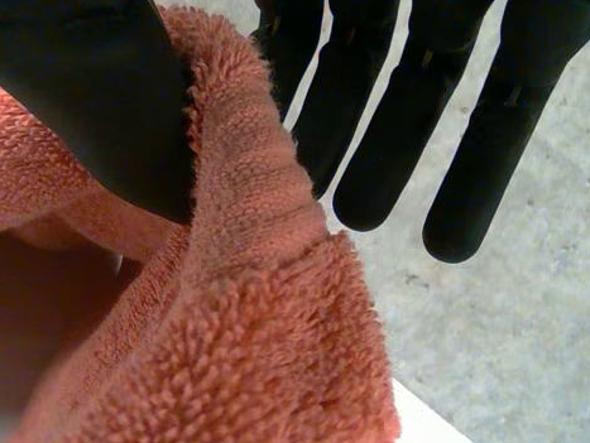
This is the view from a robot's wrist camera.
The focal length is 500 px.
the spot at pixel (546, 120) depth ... 497 mm
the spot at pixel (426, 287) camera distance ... 555 mm
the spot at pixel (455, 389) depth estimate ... 556 mm
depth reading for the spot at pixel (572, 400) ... 518 mm
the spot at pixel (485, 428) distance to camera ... 549 mm
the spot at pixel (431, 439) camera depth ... 499 mm
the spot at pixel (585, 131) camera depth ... 488 mm
